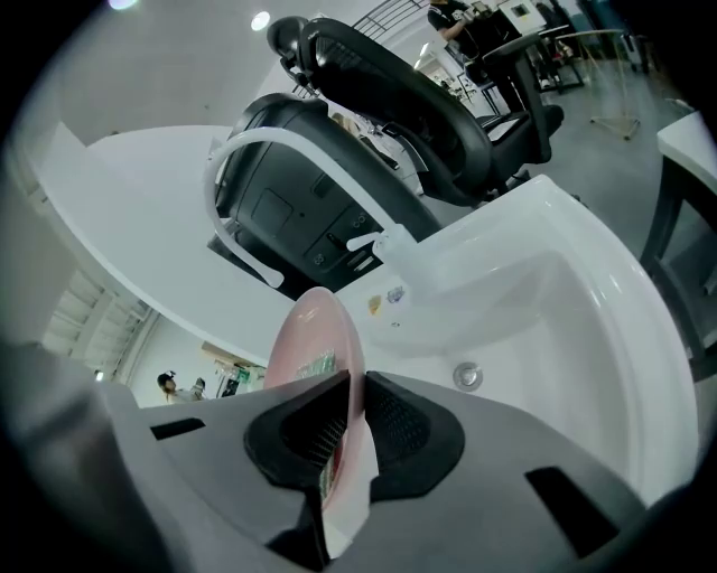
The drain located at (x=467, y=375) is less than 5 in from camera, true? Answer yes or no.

no

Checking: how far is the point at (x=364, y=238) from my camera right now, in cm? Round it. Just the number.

18

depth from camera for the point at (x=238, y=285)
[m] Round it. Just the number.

0.48

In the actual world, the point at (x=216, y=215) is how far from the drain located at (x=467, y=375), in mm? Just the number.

517

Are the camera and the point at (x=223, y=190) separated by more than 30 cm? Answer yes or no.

yes

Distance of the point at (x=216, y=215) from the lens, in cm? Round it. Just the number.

19

